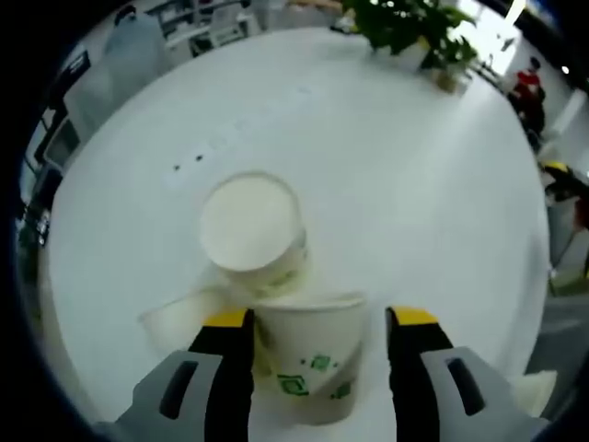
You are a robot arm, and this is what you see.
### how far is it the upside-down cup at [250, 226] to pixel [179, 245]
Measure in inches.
5.1

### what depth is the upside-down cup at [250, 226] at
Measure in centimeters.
8.6

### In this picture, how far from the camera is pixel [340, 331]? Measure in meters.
0.129

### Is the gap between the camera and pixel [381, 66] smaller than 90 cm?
Yes

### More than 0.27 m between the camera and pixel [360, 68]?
Yes

